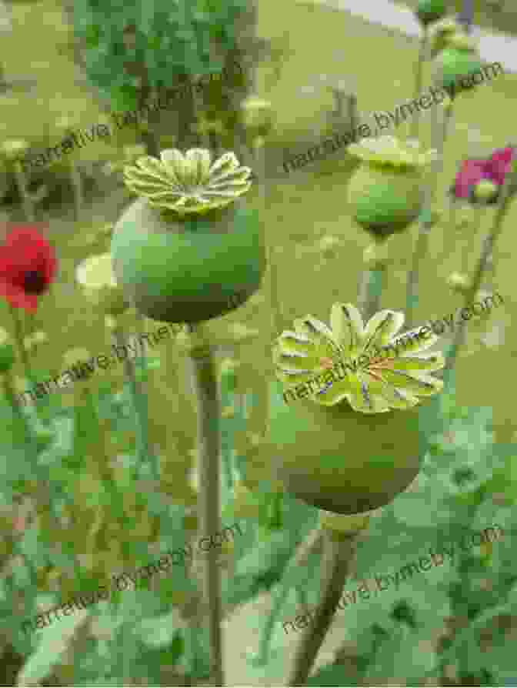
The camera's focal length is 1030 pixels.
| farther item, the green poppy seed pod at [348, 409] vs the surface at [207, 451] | surface at [207, 451] |
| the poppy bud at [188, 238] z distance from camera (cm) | 27.4 |
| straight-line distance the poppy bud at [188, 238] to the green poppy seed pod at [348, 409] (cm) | 6.6 |
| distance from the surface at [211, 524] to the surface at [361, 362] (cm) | 10.7 |
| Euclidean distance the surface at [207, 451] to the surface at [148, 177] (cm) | 8.7 |
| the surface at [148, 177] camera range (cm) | 27.6 |
